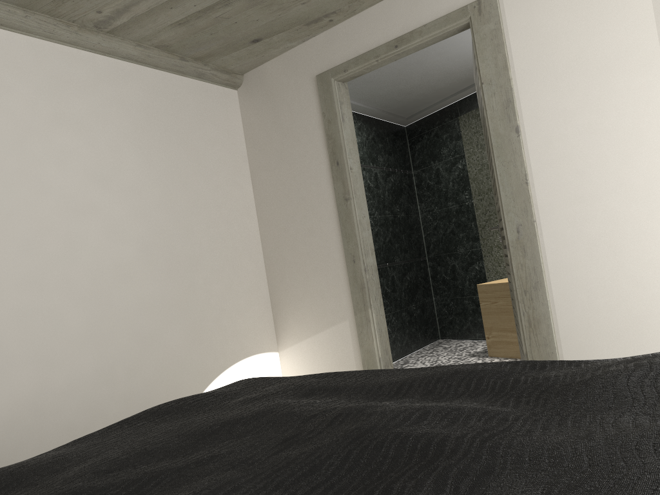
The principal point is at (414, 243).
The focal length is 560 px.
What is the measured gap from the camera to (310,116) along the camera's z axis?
4.15 meters

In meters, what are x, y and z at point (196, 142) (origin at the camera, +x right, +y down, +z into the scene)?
(-1.61, -0.75, 4.16)

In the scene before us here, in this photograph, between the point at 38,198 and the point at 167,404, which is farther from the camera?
the point at 38,198

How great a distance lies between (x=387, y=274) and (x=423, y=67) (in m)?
2.31

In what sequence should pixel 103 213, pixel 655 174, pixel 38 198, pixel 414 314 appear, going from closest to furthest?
pixel 655 174, pixel 38 198, pixel 103 213, pixel 414 314

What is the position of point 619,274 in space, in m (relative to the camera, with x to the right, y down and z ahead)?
(1.08, 0.16, 2.97)

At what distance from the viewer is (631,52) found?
2888 mm

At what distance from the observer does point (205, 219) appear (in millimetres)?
4125

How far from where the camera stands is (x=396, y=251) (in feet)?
21.7

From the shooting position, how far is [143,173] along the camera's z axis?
12.2ft

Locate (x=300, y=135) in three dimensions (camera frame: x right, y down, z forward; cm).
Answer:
(-85, -81, 423)

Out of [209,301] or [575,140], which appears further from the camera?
[209,301]

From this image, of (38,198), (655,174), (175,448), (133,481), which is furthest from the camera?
(38,198)

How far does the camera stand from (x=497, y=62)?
3.20m

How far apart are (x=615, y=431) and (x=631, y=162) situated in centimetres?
231

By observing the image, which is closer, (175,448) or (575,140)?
(175,448)

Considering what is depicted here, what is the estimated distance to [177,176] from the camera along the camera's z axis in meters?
3.96

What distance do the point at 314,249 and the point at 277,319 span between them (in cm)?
74

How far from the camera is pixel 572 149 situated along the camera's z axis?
3.05m

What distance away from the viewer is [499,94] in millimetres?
3213

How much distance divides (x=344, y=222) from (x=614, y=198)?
1876 millimetres

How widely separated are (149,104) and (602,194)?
3014mm

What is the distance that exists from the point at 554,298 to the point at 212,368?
2426 mm
